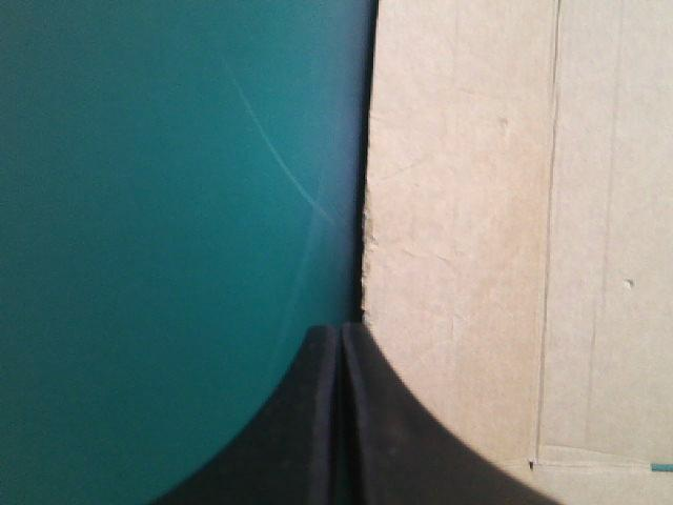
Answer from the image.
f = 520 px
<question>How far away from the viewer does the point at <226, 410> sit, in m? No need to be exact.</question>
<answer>Roughly 0.26 m from the viewpoint.</answer>
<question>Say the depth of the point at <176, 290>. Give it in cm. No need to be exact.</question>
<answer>The point at <176, 290> sits about 26 cm away.</answer>
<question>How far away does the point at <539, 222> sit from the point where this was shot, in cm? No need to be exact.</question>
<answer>Looks like 26 cm.</answer>
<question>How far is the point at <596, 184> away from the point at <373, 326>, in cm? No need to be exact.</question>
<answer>The distance is about 14 cm.</answer>
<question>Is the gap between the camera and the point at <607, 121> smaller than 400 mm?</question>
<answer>Yep.</answer>
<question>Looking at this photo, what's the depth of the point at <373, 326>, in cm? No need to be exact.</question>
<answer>It's 23 cm away.</answer>
